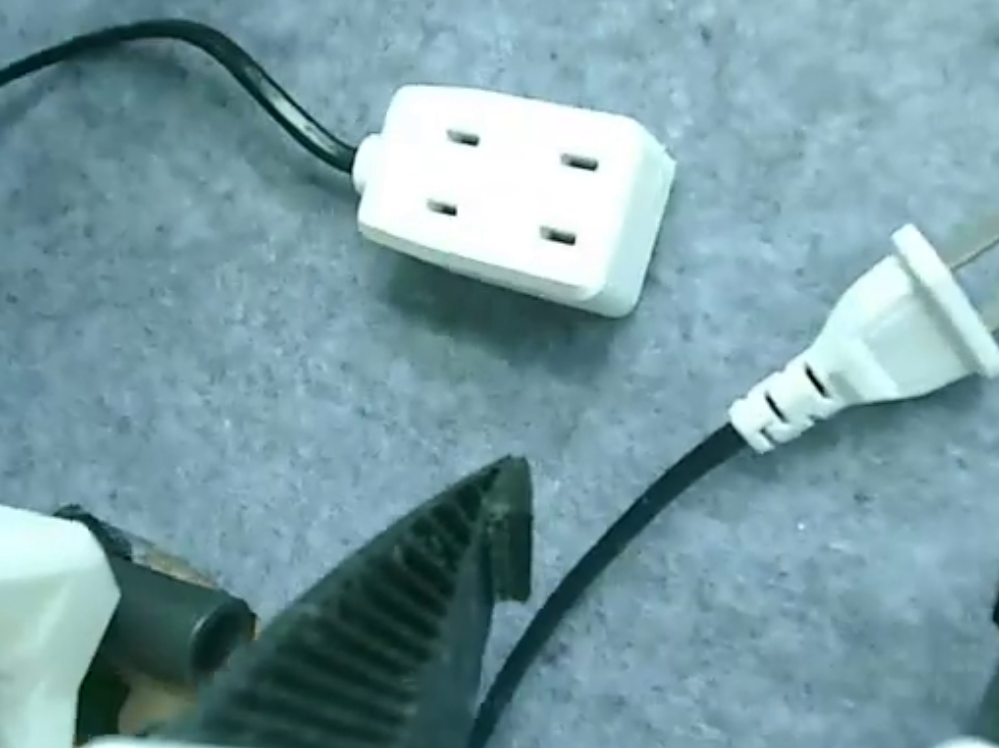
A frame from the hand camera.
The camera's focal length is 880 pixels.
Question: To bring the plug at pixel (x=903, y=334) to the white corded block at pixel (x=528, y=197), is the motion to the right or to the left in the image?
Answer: left

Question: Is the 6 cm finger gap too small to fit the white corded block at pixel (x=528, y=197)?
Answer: no

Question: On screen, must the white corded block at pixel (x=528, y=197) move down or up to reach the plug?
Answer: down

